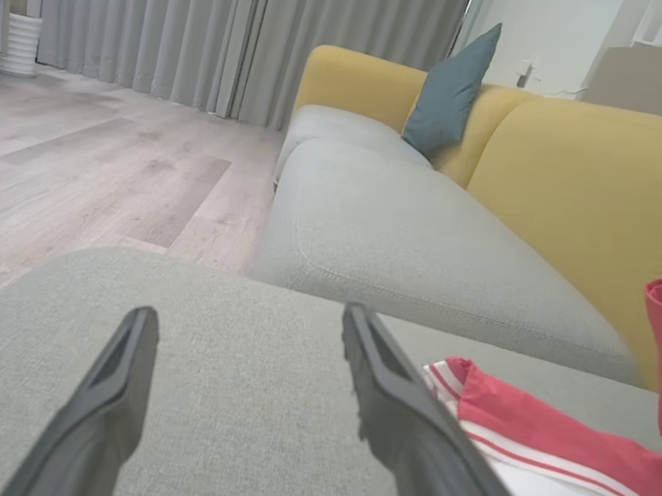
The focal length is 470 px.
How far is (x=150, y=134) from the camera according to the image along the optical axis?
8.053 ft

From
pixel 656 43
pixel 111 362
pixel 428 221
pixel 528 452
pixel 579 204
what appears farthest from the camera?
pixel 656 43

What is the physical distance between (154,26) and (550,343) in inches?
143.67

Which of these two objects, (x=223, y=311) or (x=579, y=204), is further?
(x=579, y=204)

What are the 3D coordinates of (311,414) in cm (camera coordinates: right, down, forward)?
(-1.3, 11.2, 31.3)

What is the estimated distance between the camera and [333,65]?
9.283ft

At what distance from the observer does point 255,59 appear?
358.2cm

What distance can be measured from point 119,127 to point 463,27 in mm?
2466

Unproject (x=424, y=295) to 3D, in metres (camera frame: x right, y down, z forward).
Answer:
(0.128, 0.068, 0.694)

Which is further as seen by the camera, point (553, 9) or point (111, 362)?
point (553, 9)

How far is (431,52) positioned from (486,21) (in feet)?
2.008

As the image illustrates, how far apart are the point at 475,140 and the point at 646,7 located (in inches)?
27.60

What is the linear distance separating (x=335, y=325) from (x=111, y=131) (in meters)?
2.199

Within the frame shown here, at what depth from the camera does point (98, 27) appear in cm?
342.0

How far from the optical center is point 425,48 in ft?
12.000

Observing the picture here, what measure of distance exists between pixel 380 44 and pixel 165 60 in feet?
5.264

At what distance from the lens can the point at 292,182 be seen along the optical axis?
113.8cm

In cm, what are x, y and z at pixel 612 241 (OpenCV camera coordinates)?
(51.1, -1.0, 96.3)

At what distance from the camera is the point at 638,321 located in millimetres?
833

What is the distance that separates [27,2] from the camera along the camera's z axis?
2.951m

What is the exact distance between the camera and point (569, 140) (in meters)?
1.234

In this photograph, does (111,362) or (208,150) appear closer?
(111,362)

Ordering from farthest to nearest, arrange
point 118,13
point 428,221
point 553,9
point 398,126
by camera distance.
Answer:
point 118,13 > point 398,126 > point 553,9 > point 428,221
